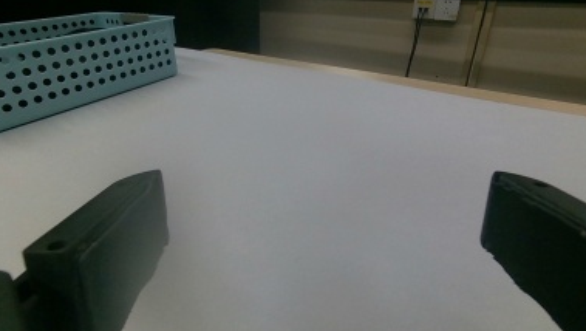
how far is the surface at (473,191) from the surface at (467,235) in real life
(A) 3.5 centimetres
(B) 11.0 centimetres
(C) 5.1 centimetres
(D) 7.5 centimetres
(C)
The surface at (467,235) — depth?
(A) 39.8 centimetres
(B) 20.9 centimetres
(B)
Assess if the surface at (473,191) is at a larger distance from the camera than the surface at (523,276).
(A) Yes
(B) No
(A)
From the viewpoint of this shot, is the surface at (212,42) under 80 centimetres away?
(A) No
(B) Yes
(A)
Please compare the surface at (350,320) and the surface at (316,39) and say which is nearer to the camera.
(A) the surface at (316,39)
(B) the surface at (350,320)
(B)
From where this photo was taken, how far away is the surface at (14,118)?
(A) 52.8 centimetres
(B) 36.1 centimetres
(B)
